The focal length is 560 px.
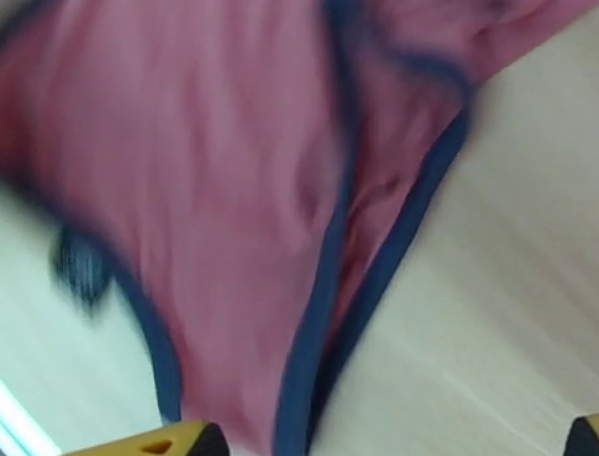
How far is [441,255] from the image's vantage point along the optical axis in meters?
0.295

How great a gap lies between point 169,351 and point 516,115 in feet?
0.766

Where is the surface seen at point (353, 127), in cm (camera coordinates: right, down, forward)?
(2.9, -5.4, 29.5)

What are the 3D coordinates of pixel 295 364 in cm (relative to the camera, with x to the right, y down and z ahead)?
(-0.3, 7.0, 28.0)

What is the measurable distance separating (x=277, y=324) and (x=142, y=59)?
6.36 inches

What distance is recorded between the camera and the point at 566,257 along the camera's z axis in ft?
0.976

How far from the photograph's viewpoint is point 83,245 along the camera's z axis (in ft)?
0.943

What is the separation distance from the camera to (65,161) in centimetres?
28.8

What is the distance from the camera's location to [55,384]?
0.285 m

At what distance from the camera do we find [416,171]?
0.295 metres

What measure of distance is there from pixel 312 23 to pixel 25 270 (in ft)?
0.709

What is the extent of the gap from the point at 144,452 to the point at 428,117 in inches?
10.03

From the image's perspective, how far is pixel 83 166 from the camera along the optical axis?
28.8 cm

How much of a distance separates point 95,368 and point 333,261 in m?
0.147

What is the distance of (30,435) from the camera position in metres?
0.282

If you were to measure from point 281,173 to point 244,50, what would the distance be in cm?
7.1

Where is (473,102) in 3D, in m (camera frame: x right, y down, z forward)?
(0.098, -0.071, 0.298)

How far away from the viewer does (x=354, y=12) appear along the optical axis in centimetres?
29.7
